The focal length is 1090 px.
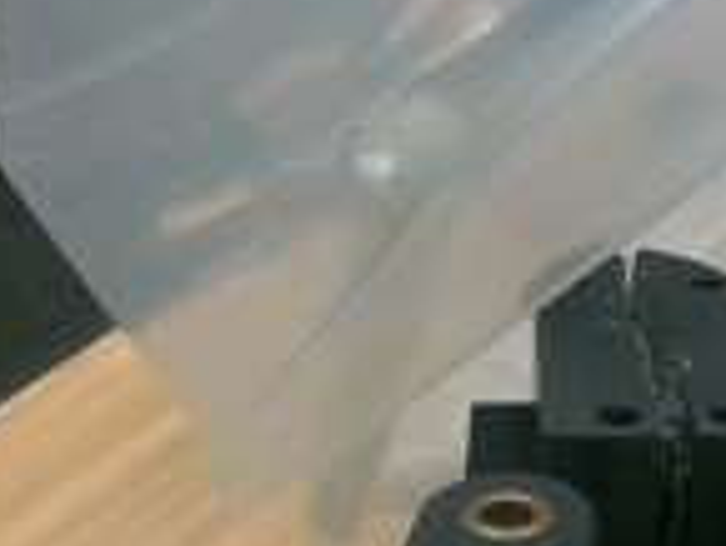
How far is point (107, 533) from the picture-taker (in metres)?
0.36

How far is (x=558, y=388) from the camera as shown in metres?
0.09

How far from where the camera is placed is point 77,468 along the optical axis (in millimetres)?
387

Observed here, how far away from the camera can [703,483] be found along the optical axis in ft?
0.27

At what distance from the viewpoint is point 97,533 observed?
362 mm

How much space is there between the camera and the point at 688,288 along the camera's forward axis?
0.382 ft

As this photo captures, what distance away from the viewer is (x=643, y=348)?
0.324ft

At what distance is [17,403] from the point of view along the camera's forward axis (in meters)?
0.42

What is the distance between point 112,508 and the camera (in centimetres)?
36.9
